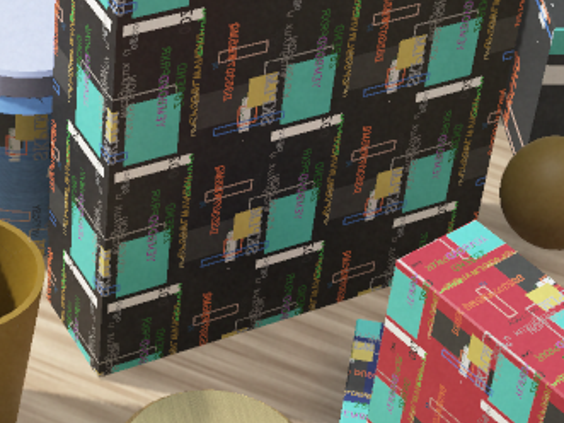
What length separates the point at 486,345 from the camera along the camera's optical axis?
0.675m

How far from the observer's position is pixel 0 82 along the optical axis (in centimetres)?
85.6

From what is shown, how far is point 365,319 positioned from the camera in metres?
0.917

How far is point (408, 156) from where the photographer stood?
88.1 cm

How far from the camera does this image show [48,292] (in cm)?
90.1

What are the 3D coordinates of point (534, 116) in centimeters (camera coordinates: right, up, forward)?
(12.9, 4.8, 98.5)

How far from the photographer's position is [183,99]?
78.7 centimetres

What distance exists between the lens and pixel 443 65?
85.5 centimetres

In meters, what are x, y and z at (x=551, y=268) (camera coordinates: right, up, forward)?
(0.134, -0.028, 0.958)

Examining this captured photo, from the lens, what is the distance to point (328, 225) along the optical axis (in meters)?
0.883

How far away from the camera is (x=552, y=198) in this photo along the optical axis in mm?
931

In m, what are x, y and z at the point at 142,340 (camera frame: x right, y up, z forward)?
(-0.063, -0.058, 0.868)
